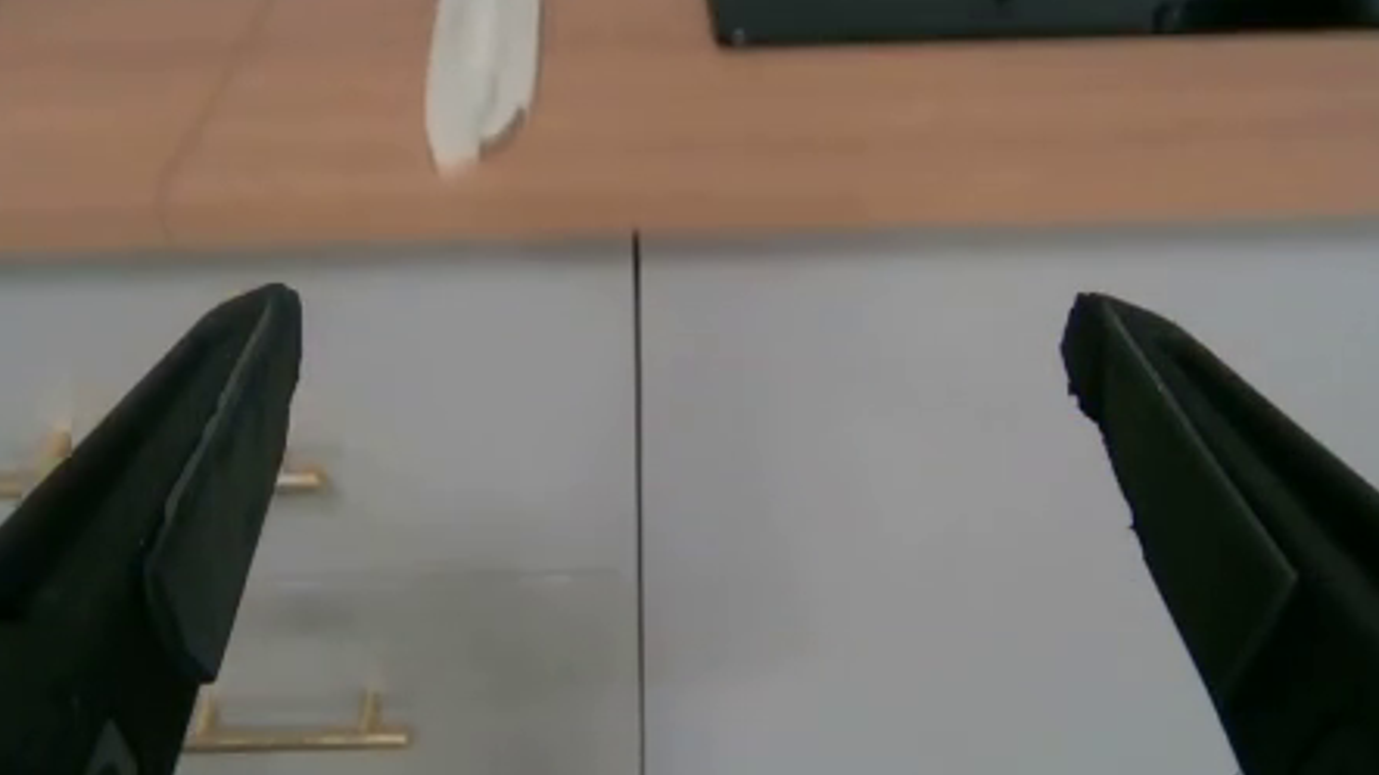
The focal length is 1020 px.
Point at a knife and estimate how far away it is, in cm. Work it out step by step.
Location: (477, 17)
Endpoints: (436, 9), (538, 22)
Size in pixels = √((538 − 436)² + (22 − 9)²) = 103 px
Actual size ≈ 4.3 cm
Depth = focal length × actual size / size in pixels = 1020 × 4.3 / 103 = 42.6 cm
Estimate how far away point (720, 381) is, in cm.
40.2
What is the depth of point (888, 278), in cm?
36.4
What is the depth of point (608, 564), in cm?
51.7
